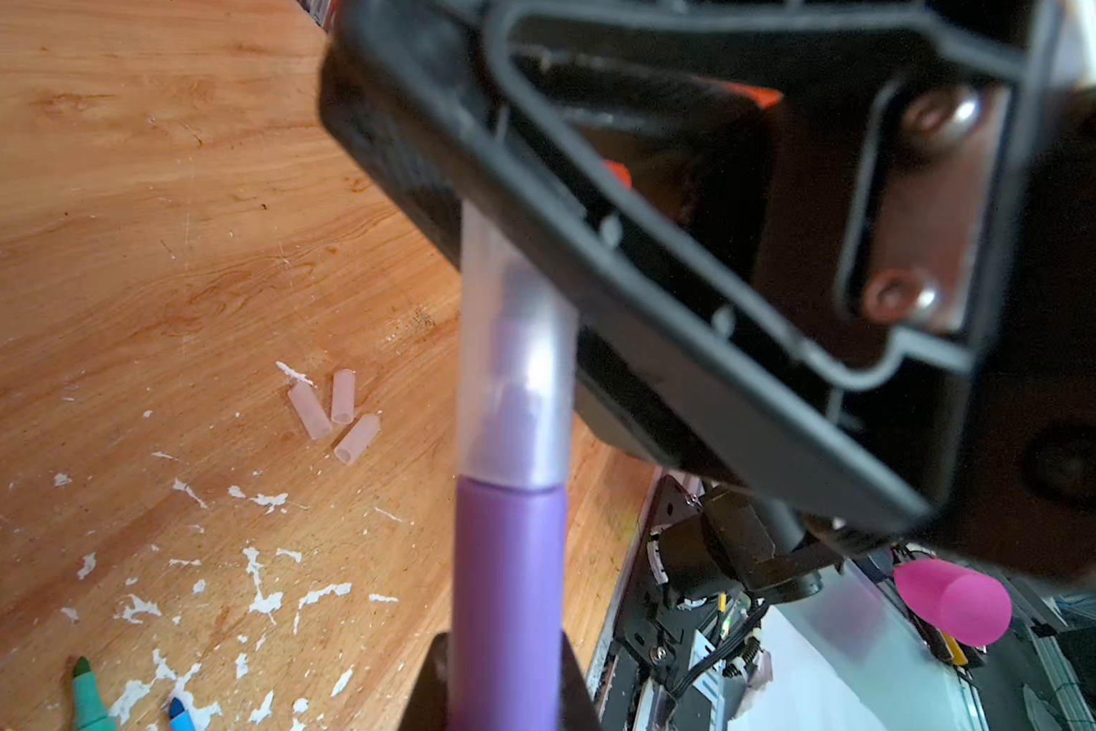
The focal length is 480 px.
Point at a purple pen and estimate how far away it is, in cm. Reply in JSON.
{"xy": [492, 709], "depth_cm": 6.2}
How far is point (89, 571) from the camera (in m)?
0.230
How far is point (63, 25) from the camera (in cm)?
40.1
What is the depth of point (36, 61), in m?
0.367
